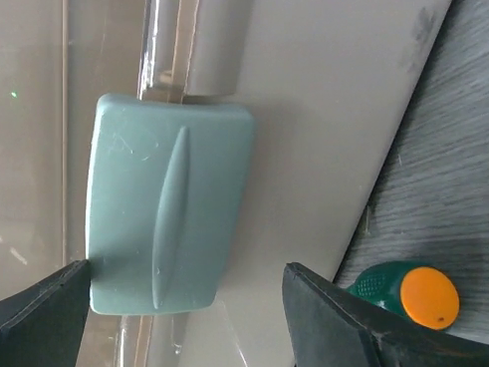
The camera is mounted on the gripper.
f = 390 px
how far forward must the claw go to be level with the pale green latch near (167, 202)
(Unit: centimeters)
Around 1.3 cm to go.
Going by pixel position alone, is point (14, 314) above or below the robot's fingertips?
In the 2D image, point (14, 314) is below the robot's fingertips.
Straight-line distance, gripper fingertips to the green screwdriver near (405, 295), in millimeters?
Roughly 80 mm.
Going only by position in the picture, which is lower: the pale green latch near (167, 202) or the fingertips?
The fingertips are lower in the picture.
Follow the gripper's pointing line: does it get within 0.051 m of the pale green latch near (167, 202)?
yes
